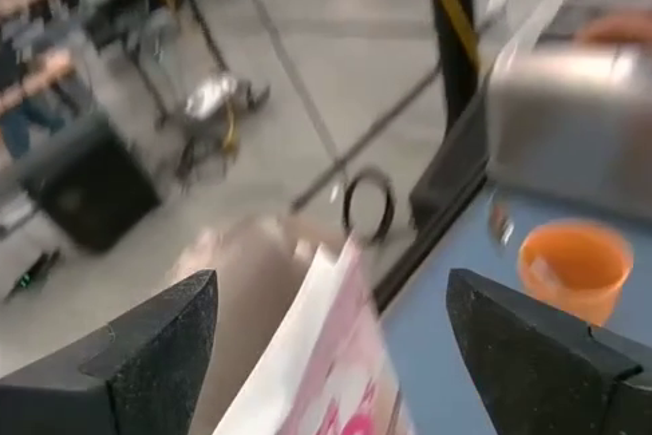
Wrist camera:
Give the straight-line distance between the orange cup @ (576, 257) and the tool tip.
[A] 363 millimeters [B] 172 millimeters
A
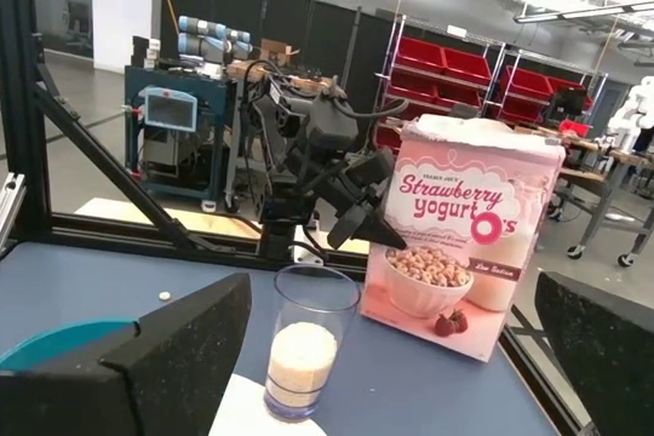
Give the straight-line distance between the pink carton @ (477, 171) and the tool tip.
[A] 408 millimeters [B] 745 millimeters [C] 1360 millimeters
A
